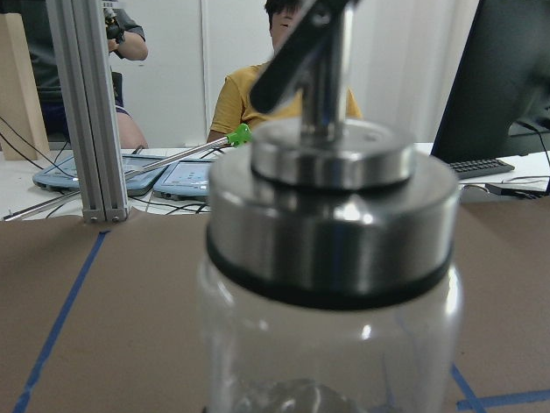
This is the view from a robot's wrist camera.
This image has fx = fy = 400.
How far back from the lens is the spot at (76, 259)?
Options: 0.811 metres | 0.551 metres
0.551 metres
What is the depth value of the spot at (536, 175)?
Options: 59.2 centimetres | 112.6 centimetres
112.6 centimetres
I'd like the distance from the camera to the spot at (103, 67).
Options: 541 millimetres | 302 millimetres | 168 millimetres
541 millimetres
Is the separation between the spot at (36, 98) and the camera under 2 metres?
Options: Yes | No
Yes
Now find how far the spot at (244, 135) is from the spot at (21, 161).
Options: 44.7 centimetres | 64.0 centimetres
64.0 centimetres
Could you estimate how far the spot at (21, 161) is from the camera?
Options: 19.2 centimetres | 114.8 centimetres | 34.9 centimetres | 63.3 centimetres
114.8 centimetres
